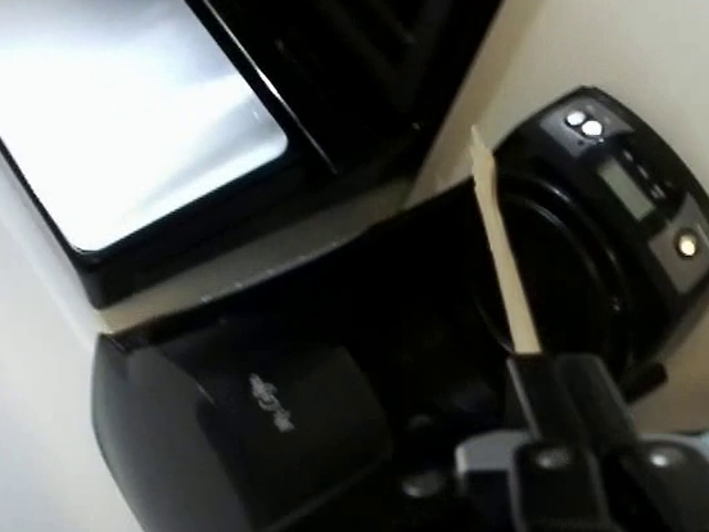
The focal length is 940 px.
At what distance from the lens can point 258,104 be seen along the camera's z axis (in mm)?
685

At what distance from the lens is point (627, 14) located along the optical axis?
0.54 m

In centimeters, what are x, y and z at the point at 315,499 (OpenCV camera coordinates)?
(-1.9, 11.1, 44.6)

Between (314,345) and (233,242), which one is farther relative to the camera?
(233,242)

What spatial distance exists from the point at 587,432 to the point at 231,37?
24.47 inches

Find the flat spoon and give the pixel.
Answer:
(506, 262)

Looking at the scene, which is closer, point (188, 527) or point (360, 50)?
point (188, 527)

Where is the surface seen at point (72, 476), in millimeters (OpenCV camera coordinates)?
(-197, 148, 662)

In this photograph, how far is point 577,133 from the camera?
558mm

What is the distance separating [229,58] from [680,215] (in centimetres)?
34.9

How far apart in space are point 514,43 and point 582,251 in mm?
157

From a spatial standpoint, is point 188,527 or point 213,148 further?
point 213,148

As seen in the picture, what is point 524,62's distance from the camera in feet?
2.05

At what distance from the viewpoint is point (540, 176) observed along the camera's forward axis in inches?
22.55

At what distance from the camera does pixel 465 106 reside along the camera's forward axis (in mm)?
691

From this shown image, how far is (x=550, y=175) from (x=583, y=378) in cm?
42.9

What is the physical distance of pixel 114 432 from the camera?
57.5cm

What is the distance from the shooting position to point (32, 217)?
2.330 feet
